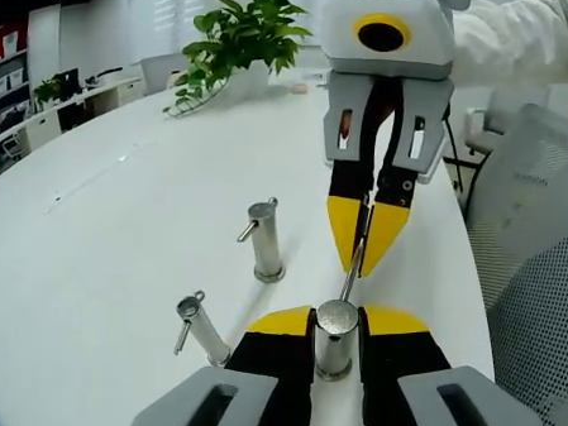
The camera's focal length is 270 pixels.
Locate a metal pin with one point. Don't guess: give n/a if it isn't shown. x=334, y=345
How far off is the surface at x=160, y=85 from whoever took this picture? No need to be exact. Maybe 57 inches.
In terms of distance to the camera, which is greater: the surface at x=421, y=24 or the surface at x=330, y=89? The surface at x=330, y=89 is more distant.
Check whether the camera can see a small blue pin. Nope
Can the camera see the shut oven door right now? Nope
